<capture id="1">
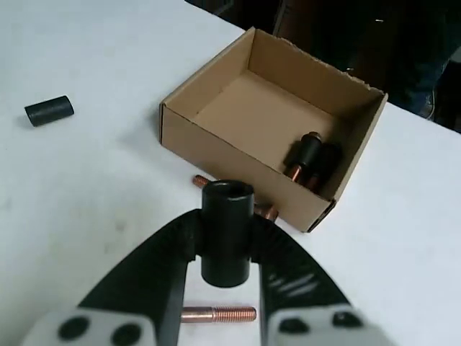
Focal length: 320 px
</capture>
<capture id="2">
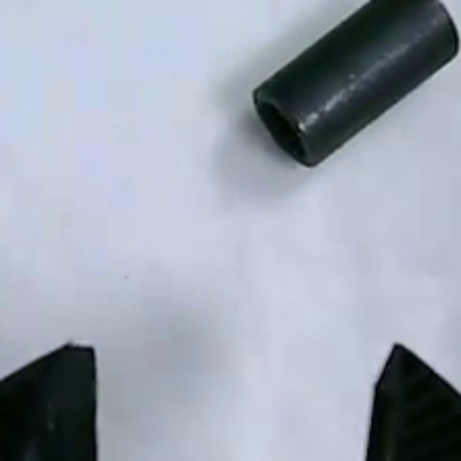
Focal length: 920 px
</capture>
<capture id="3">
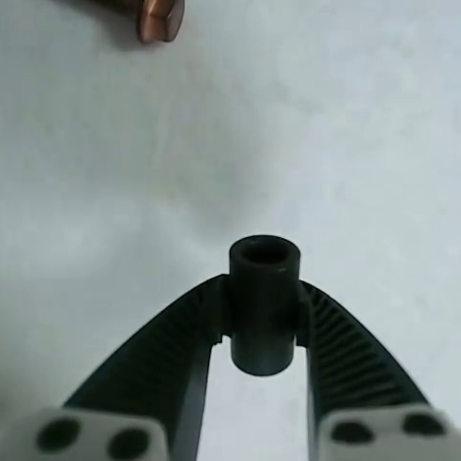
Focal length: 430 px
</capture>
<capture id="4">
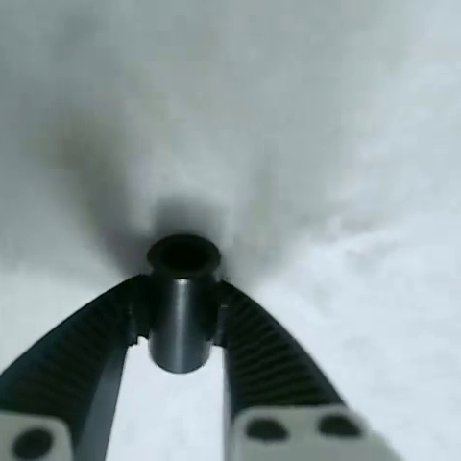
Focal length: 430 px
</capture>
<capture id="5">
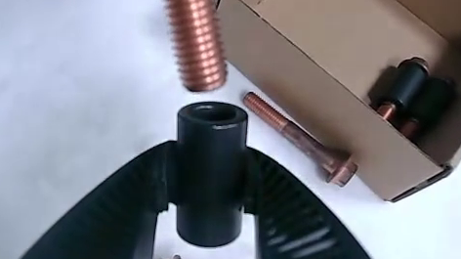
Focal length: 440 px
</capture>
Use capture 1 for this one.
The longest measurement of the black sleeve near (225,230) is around 0.041 m.
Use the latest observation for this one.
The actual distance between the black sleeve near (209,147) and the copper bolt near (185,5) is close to 0.040 m.
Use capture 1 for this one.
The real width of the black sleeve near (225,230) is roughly 0.017 m.
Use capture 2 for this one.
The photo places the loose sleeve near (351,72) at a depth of 0.163 m.
